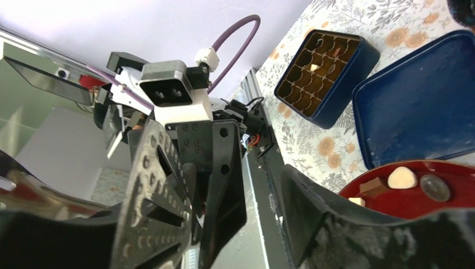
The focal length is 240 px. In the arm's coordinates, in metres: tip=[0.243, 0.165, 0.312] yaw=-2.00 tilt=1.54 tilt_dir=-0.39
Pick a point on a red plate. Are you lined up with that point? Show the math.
Red plate: pixel (406, 204)
Where the gripper would land if it went straight down: (443, 241)
Error right in the picture ≈ -0.022 m
Error up in the picture ≈ 0.053 m
Picture right, in the arm's axes = (cos(yaw), sin(yaw)) = (cos(-2.00), sin(-2.00)) = (-0.416, -0.909)
Picture up, in the arm's axes = (-sin(yaw), cos(yaw)) = (0.909, -0.416)
Move = error right · picture right + error up · picture up = -0.022 · (-0.416, -0.909) + 0.053 · (0.909, -0.416) = (0.057, -0.002) m
Target = tip + move = (0.243, 0.165) + (0.057, -0.002) = (0.300, 0.163) m
Length of the move = √(0.057² + (-0.002)²) = 0.057 m
Lined up (within 0.02 m)? 0.057 ≥ 0.02, so no
